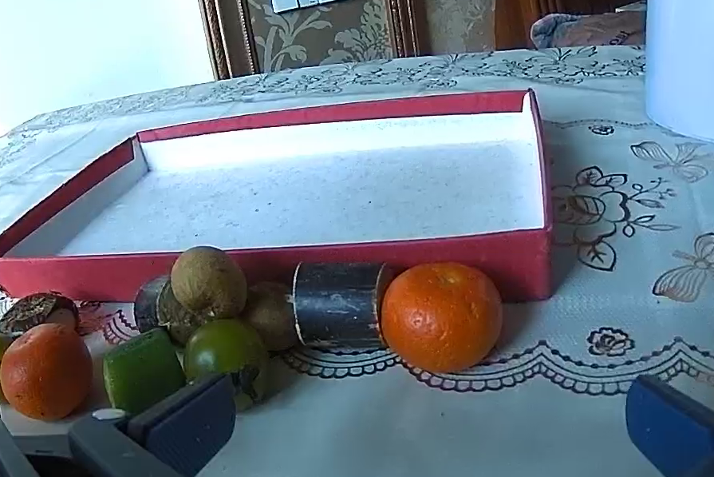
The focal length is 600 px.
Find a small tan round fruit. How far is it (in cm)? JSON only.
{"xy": [206, 277], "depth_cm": 21.1}
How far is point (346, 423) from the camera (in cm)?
20.0
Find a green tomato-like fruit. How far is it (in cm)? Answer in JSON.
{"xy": [223, 346], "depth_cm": 20.1}
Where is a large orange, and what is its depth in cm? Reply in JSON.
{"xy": [440, 313], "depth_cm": 20.5}
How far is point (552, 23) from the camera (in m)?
1.18
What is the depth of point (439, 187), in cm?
35.3
